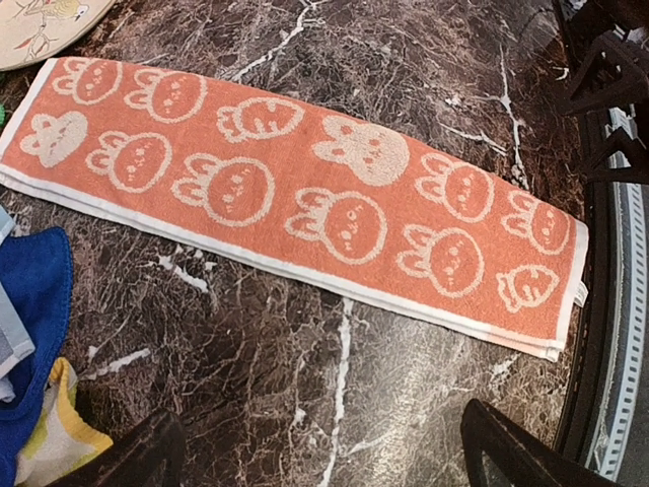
depth from camera for the point at 362,299
[1] 130 mm
[2] 47 mm
[3] 78 mm
[4] 218 mm
Answer:
[4]
Along the viewing direction, how far away is the point at 459,66?
[1] 582 mm
[2] 1127 mm
[3] 2184 mm
[4] 300 mm
Answer:
[4]
please estimate depth for the point at 335,15
[1] 558 mm
[2] 81 mm
[3] 155 mm
[4] 294 mm
Answer:
[4]
How far is the point at 145,329 from where the picture was taken?
[1] 196 mm
[2] 93 mm
Answer:
[1]
How far away does the point at 295,301 sit from the point where this was shot?
[1] 216 mm
[2] 146 mm
[3] 66 mm
[4] 98 mm
Answer:
[1]
